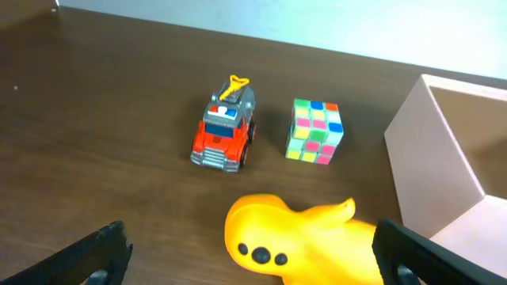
Operator: Sliding a ruler held flat across the picture from its bottom edge upward, which of the pastel-faced puzzle cube at (315,131) or the orange toy at (306,246) does the ruler reach first?
Robot: the orange toy
Operator: To guard the truck at (226,129) against a sideways collision with the orange toy at (306,246), on which side of the truck at (226,129) should a bumper go, right or left?
Robot: right
Operator: If someone said the camera shows the pastel-faced puzzle cube at (315,131) on the gripper's left, would you agree or disagree?
Robot: disagree
Operator: From the camera's view, which side of the gripper, right or left, is opposite the side the pastel-faced puzzle cube at (315,131) is on?
Robot: left
